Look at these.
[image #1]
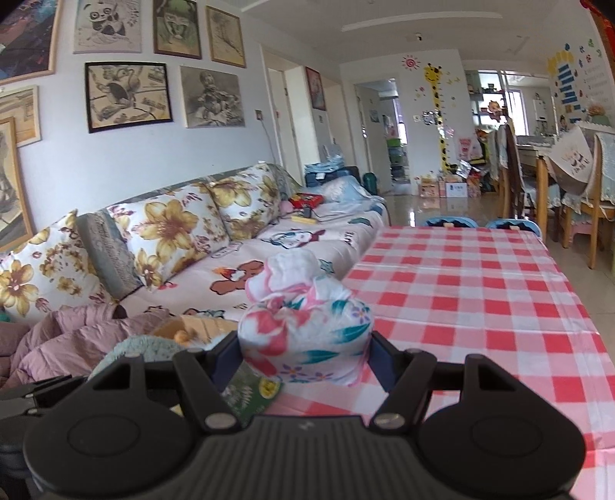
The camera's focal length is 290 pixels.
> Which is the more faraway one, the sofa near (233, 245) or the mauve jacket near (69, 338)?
The sofa is more distant.
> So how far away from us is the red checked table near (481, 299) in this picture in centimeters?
Estimated at 47.7 cm.
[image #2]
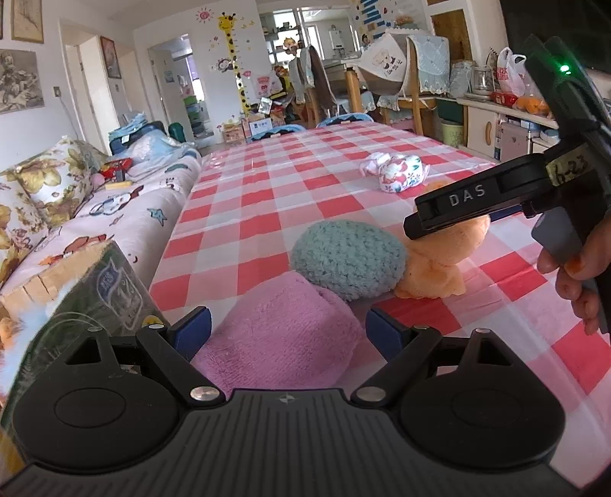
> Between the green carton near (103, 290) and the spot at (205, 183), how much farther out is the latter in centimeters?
It's 45.6 cm farther away.
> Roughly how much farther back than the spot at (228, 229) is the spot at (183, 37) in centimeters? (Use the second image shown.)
That's about 278.2 cm.
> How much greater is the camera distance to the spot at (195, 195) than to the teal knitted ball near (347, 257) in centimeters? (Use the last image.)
Looks like 35.3 cm.
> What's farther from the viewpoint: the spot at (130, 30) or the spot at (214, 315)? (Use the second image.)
Probably the spot at (130, 30).
